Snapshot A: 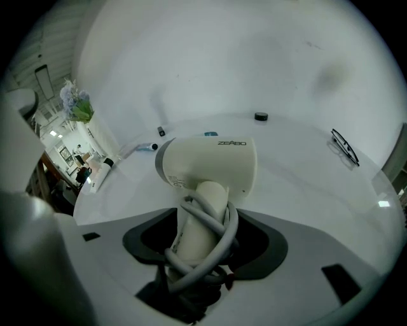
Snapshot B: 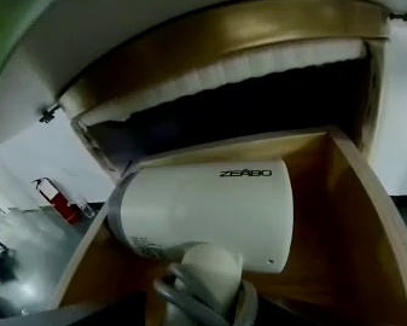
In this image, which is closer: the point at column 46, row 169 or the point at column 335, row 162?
point at column 335, row 162
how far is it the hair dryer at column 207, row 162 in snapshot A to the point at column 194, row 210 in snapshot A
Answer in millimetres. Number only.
43
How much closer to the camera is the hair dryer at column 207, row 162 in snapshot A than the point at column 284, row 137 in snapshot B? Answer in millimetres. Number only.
51
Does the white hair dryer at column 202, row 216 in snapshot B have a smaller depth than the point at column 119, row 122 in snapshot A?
Yep
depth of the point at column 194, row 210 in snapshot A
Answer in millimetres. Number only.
75
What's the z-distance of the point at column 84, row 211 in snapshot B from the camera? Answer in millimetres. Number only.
1210
